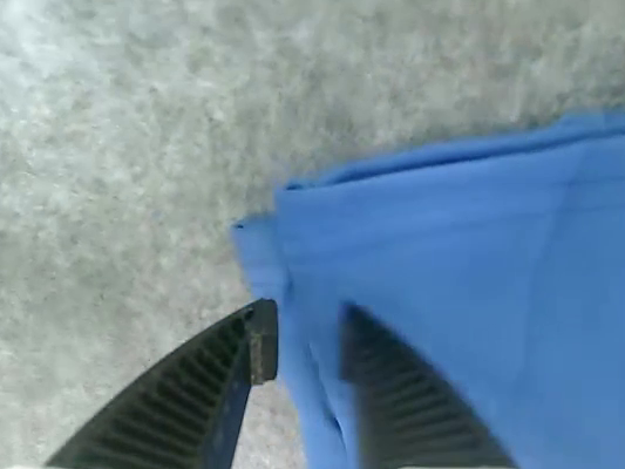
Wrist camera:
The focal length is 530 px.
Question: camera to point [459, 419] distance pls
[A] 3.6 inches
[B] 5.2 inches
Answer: [A]

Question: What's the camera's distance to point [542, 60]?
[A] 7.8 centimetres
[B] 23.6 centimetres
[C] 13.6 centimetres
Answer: [C]

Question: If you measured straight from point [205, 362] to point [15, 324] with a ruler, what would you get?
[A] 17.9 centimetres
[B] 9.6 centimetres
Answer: [B]

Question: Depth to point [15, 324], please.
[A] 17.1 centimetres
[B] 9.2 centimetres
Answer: [A]

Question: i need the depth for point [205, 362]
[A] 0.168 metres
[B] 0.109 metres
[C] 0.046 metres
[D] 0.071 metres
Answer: [B]

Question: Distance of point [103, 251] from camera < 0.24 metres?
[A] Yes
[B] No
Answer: [A]

